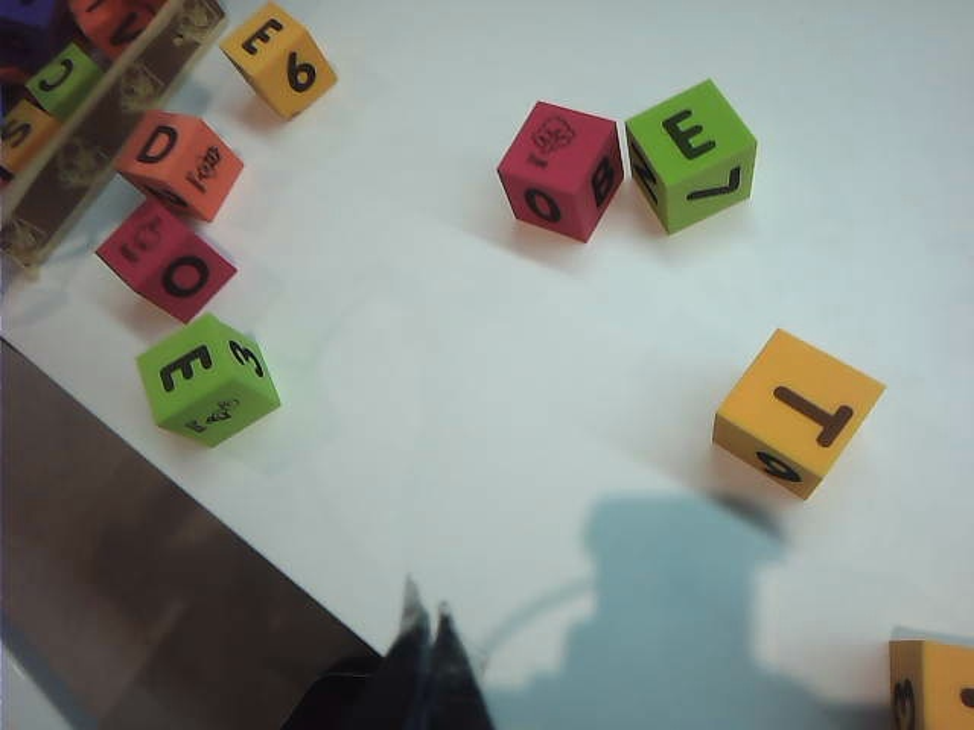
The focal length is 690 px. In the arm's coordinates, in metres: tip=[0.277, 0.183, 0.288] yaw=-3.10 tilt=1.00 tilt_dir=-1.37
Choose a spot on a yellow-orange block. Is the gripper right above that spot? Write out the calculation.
Yellow-orange block: pixel (793, 411)
Going straight down, the gripper lands at: (617, 672)
Gap right in the image ≈ 0.086 m
Gap up in the image ≈ 0.103 m
Image right, in the arm's axes = (cos(yaw), sin(yaw)) = (cos(-3.10), sin(-3.10)) = (-0.999, -0.042)
Image up, in the arm's axes = (-sin(yaw), cos(yaw)) = (0.042, -0.999)
Move = gap right · image right + gap up · image up = 0.086 · (-0.999, -0.042) + 0.103 · (0.042, -0.999) = (-0.082, -0.107) m
Goal = tip + move = (0.277, 0.183) + (-0.082, -0.107) = (0.195, 0.076) m
Distance to move = √((-0.082)² + (-0.107)²) = 0.135 m
Lined up (within 0.02 m)? 0.135 ≥ 0.02, so no
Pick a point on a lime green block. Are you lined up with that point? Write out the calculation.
Lime green block: pixel (691, 145)
Going straight down, the gripper lands at: (617, 672)
Gap right in the image ≈ 0.058 m
Gap up in the image ≈ 0.254 m
Image right, in the arm's axes = (cos(yaw), sin(yaw)) = (cos(-3.10), sin(-3.10)) = (-0.999, -0.042)
Image up, in the arm's axes = (-sin(yaw), cos(yaw)) = (0.042, -0.999)
Move = gap right · image right + gap up · image up = 0.058 · (-0.999, -0.042) + 0.254 · (0.042, -0.999) = (-0.047, -0.256) m
Goal = tip + move = (0.277, 0.183) + (-0.047, -0.256) = (0.230, -0.073) m
Distance to move = √((-0.047)² + (-0.256)²) = 0.260 m
Lined up (within 0.02 m)? 0.260 ≥ 0.02, so no
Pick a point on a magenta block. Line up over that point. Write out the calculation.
Magenta block: pixel (559, 171)
Going straight down, the gripper lands at: (617, 672)
Gap right in the image ≈ -0.013 m
Gap up in the image ≈ 0.249 m
Image right, in the arm's axes = (cos(yaw), sin(yaw)) = (cos(-3.10), sin(-3.10)) = (-0.999, -0.042)
Image up, in the arm's axes = (-sin(yaw), cos(yaw)) = (0.042, -0.999)
Move = gap right · image right + gap up · image up = -0.013 · (-0.999, -0.042) + 0.249 · (0.042, -0.999) = (0.023, -0.248) m
Goal = tip + move = (0.277, 0.183) + (0.023, -0.248) = (0.300, -0.065) m
Distance to move = √(0.023² + (-0.248)²) = 0.249 m
Lined up before the move (within 0.02 m)? 0.249 ≥ 0.02, so no
